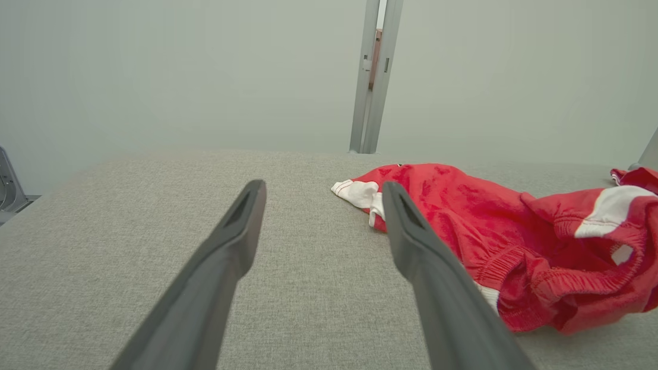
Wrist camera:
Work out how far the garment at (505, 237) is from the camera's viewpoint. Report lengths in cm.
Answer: 27.4 cm
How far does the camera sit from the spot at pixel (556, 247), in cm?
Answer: 24.1 cm
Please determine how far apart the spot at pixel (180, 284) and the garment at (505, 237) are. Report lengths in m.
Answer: 0.287 m
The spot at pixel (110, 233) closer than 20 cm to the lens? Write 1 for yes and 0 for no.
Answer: 0
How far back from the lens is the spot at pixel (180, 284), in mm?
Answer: 65 mm
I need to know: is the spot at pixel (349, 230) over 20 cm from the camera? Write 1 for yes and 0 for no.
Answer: 1
